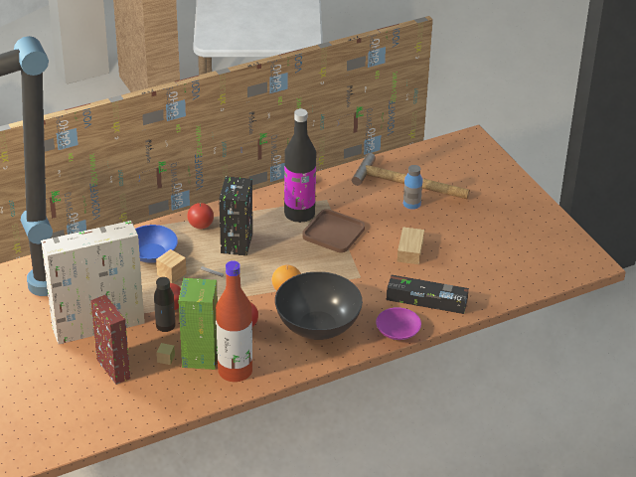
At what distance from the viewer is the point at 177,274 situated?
3.59m

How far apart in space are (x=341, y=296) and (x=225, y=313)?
0.38 metres

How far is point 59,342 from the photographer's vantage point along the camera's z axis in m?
3.42

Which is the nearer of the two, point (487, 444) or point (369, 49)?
point (369, 49)

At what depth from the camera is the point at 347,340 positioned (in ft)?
11.33

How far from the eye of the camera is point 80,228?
4.07 m

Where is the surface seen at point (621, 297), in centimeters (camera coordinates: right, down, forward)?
(97.6, 19.0, 494.6)

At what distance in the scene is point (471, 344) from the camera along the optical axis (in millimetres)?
4766

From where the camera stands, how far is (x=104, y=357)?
333.3 cm

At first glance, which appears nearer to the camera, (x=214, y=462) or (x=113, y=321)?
(x=113, y=321)

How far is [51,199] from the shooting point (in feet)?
13.00

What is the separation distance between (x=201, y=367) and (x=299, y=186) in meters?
0.57

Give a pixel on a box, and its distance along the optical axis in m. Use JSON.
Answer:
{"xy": [110, 339], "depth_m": 3.252}

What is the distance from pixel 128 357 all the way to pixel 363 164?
0.92m

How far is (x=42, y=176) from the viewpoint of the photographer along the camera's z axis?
3361 mm

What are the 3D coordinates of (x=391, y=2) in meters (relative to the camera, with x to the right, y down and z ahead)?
(0.301, -0.972, 6.335)

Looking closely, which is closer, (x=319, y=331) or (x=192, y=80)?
(x=319, y=331)

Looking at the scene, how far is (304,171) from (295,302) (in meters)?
0.35
